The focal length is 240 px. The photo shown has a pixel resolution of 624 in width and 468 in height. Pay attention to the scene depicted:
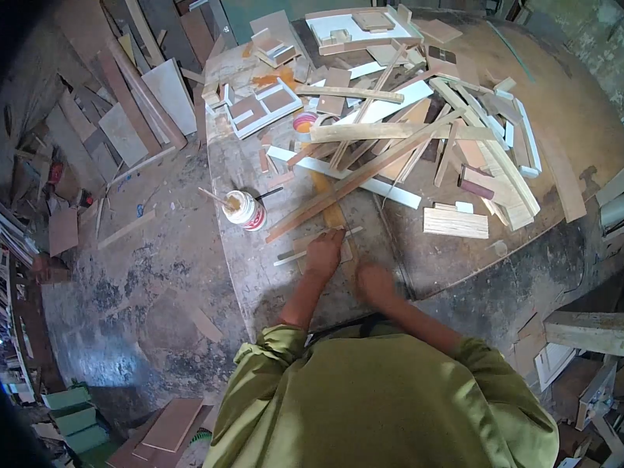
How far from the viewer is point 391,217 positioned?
0.546m

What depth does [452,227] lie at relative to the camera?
20.38 inches

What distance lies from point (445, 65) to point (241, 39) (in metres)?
1.743

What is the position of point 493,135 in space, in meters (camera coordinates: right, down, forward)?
(0.546, -0.305, 0.529)

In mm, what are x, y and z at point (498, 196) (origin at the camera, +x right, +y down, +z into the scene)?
(504, -103, 502)

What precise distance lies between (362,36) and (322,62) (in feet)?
0.725

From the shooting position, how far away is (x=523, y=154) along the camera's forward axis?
0.516 meters

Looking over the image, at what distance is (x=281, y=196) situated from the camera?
650mm

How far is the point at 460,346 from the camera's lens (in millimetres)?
319

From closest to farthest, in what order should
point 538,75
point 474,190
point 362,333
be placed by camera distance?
point 362,333 < point 474,190 < point 538,75

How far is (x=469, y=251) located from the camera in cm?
50.7

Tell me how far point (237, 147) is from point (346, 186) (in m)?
0.393

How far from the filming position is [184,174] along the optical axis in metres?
1.810

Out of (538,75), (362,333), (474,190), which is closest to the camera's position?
(362,333)

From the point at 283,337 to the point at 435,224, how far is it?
0.427 m

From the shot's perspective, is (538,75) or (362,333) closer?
(362,333)

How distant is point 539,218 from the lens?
488 mm

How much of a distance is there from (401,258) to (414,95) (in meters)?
0.461

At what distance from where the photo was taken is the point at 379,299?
0.456m

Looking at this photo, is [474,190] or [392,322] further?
[474,190]

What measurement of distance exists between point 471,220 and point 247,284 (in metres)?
0.618

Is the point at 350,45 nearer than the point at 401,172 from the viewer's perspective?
No

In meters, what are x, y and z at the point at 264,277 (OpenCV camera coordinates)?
(-0.128, 0.115, 0.624)
